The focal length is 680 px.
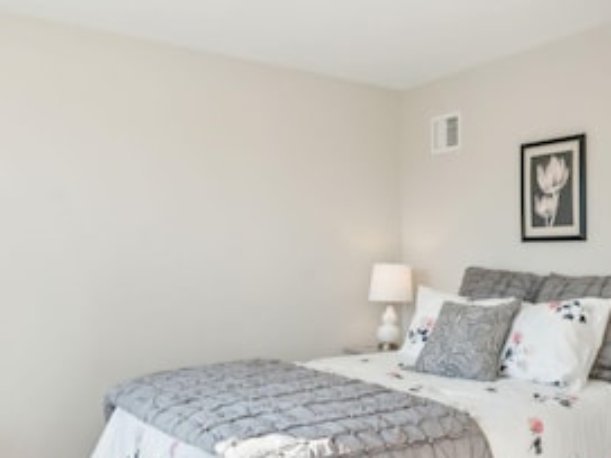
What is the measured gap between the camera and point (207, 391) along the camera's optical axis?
2774 mm

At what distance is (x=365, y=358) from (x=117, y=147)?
1.74 metres

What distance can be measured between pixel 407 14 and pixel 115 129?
1.67m

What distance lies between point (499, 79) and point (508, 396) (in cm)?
217

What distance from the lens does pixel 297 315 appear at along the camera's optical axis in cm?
441

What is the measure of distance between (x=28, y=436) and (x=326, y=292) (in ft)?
5.98

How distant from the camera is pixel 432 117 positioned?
15.0 feet

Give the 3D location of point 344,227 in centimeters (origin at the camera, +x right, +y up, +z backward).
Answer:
(29, 0, -462)

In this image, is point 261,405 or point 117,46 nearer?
point 261,405

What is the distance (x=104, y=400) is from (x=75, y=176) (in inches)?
45.4

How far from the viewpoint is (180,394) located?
278 cm

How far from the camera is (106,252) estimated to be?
3864mm

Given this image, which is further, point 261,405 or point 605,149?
point 605,149

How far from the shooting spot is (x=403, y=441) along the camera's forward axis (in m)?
2.09

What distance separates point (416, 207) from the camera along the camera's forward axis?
469 centimetres

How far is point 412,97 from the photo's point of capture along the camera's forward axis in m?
4.78

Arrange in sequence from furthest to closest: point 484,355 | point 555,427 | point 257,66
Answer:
1. point 257,66
2. point 484,355
3. point 555,427

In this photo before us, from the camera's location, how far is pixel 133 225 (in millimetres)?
3927

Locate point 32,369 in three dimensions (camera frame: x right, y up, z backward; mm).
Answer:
(-1302, -701, -3675)

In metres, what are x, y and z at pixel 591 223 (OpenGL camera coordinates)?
(1.52, 0.03, -3.39)

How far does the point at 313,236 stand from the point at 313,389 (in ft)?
6.11

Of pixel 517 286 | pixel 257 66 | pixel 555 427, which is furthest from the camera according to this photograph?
pixel 257 66

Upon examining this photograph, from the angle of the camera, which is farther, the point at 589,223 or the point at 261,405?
the point at 589,223
